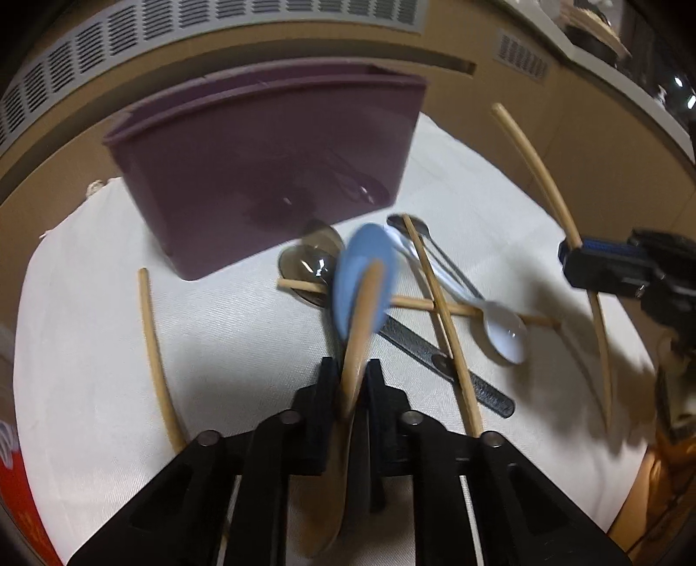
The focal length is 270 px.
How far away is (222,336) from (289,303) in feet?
0.141

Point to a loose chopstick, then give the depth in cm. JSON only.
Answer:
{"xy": [152, 343], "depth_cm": 12.4}

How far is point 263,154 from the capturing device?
0.113 m

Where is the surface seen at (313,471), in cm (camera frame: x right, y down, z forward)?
(-1.0, 5.1, 6.5)

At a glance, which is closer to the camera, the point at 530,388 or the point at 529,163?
the point at 529,163

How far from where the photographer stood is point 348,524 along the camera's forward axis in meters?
0.090

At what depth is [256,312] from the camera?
0.146 metres

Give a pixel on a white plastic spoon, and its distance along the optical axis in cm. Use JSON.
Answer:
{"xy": [504, 331], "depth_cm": 14.1}

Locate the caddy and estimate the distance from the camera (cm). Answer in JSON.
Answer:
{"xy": [270, 174], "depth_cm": 12.5}

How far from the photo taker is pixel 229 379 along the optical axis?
0.405ft

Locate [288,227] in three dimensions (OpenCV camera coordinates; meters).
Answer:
(-0.039, -0.043, 0.164)

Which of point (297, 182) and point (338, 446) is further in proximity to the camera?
point (297, 182)

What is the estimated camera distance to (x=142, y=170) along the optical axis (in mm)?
81

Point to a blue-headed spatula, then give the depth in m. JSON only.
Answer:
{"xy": [363, 278], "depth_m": 0.127}

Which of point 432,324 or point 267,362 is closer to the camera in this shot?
point 267,362

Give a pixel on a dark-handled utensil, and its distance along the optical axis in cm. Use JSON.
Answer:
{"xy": [490, 395], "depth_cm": 13.0}

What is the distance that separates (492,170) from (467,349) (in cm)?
25.7

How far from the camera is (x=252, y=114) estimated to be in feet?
0.305

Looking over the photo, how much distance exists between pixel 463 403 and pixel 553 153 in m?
0.842

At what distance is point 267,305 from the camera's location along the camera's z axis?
0.489 feet

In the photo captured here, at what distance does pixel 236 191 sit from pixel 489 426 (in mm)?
187

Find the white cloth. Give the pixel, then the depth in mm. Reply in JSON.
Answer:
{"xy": [218, 339], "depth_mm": 134}

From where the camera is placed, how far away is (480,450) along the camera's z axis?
5.9 cm
